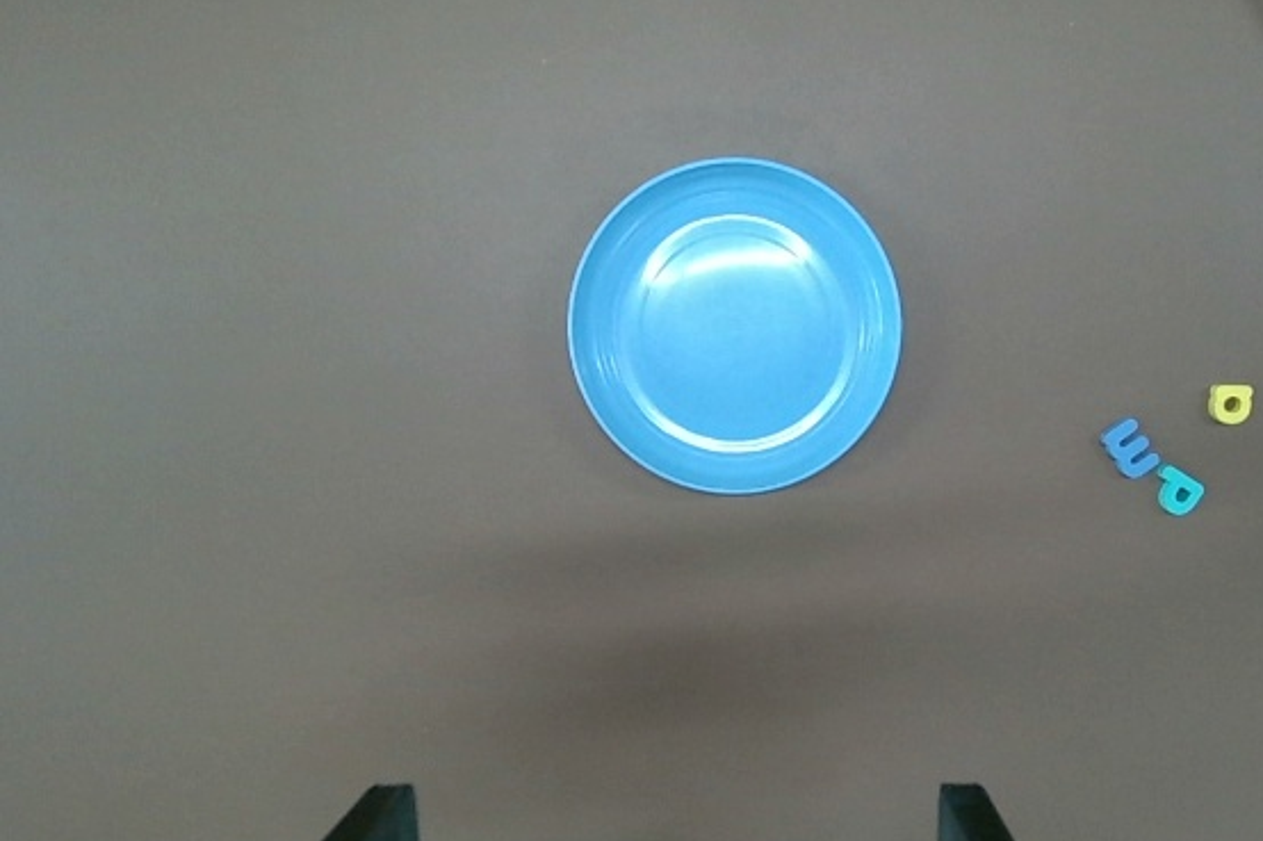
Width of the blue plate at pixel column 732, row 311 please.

0.196 m

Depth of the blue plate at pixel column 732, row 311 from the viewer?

0.538 m

